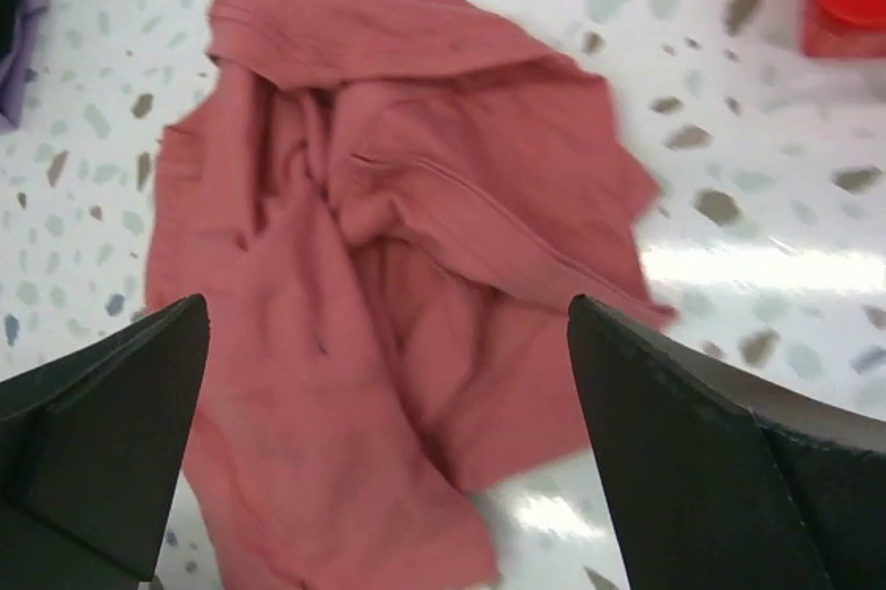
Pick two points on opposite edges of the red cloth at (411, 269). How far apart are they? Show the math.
True span: about 28.8 cm
Opposite edges: (149, 302), (633, 242)
Span in pixels = sqrt((633 - 149)^2 + (302 - 242)^2) = 488 px
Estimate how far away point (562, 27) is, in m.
0.343
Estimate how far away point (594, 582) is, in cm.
30.5
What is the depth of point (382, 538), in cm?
31.7
